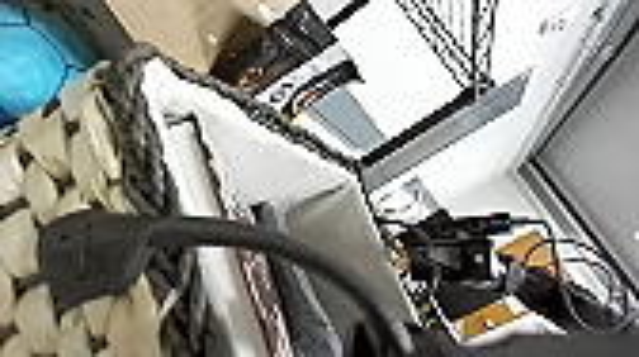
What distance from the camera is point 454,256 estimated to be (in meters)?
0.424

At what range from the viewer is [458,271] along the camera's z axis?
423 mm

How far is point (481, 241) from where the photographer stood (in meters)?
0.420
